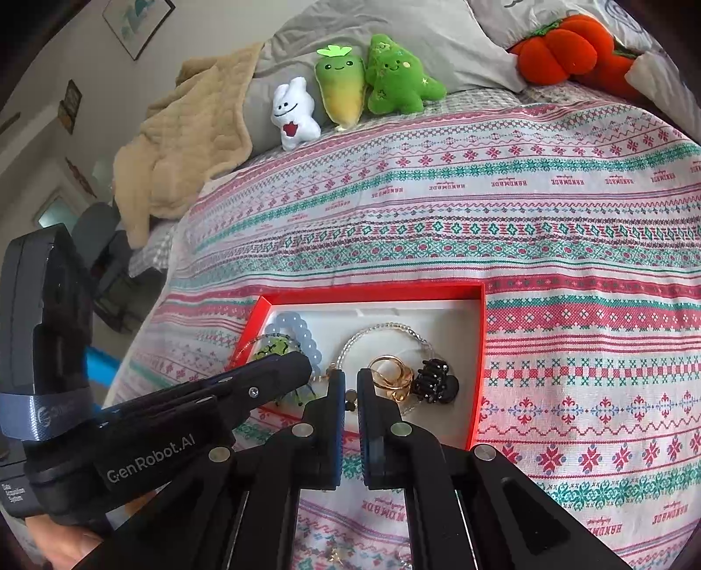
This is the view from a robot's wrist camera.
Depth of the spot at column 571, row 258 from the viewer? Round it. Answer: 6in
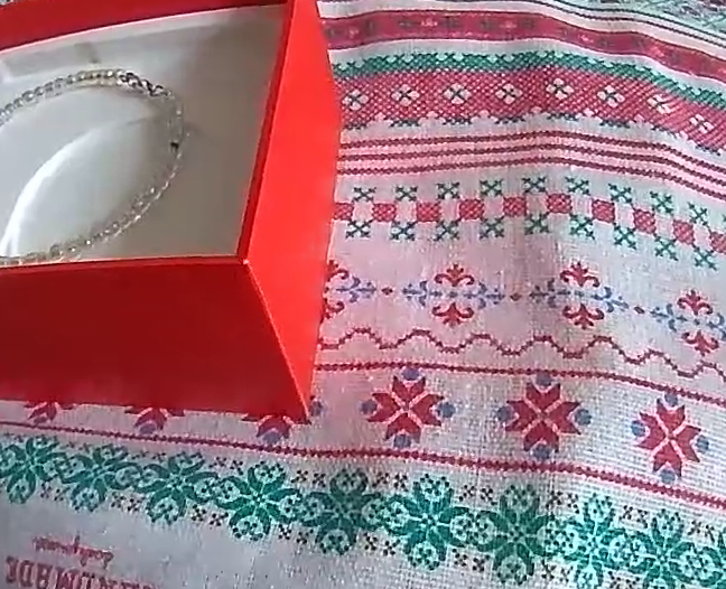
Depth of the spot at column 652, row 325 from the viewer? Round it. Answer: 6in
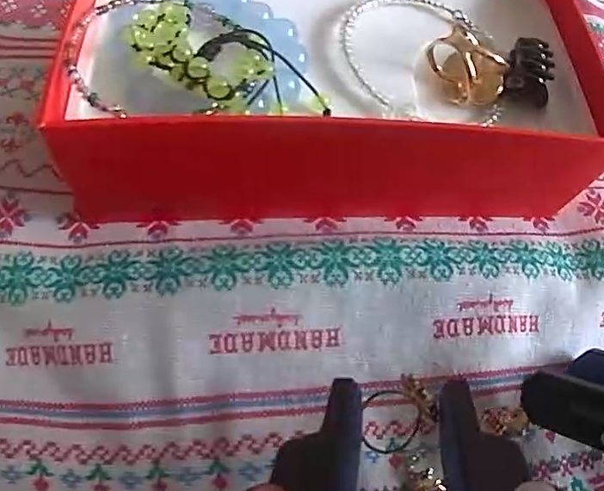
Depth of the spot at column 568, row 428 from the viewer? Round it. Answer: 5in
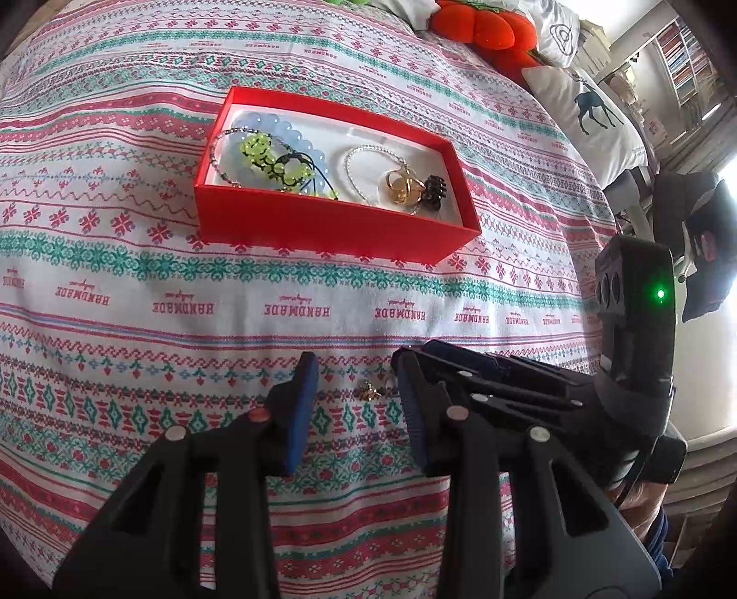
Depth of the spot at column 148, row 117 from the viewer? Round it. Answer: 6in
